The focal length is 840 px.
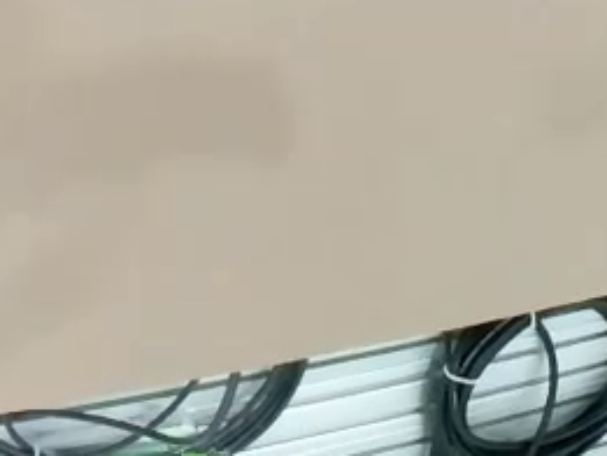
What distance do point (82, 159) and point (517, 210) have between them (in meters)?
0.170

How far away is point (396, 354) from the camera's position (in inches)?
21.32

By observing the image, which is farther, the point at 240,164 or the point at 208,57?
the point at 240,164

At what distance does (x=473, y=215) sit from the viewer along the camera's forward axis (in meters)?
0.325

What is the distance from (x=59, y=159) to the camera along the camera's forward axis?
0.273 m

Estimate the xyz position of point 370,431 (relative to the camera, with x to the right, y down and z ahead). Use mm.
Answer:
(44, 140, 566)

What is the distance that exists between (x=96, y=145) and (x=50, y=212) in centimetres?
2.9

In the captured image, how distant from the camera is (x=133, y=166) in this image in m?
0.281

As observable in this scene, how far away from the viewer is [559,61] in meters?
0.302

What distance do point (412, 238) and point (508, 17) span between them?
0.303ft

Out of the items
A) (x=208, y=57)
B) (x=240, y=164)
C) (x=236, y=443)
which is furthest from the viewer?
(x=236, y=443)

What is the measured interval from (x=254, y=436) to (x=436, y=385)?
0.128 metres

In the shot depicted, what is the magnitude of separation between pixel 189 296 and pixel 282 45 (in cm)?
10.0

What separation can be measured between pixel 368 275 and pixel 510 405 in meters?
0.312

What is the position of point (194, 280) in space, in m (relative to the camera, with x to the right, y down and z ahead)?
(-0.041, 0.019, 0.308)

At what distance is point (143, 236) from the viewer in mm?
295

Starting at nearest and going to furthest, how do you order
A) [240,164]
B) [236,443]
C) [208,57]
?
[208,57] → [240,164] → [236,443]

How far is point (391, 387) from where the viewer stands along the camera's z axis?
55.3cm

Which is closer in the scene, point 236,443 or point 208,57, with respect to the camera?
point 208,57

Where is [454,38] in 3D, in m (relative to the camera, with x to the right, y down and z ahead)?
(0.052, -0.067, 0.287)

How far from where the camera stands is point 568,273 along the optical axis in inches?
13.91

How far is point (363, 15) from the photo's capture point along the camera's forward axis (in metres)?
0.275
